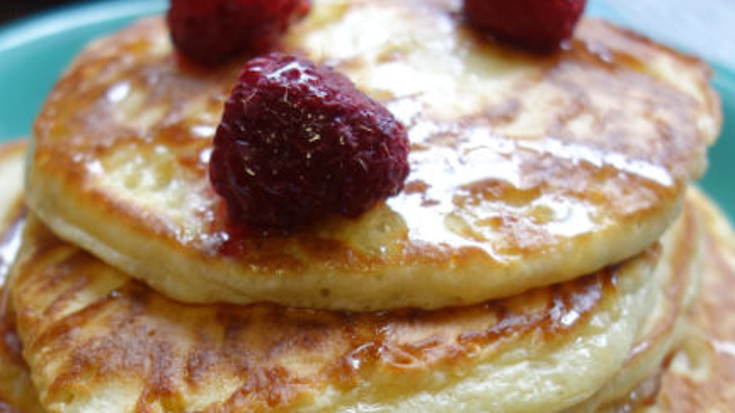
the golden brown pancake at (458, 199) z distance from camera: 22.2 cm.
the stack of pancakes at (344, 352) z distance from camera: 21.3 cm.
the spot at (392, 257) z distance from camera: 21.5 cm.
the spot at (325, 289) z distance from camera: 21.6 cm.
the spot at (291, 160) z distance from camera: 21.2 cm.
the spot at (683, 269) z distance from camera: 24.1 cm.
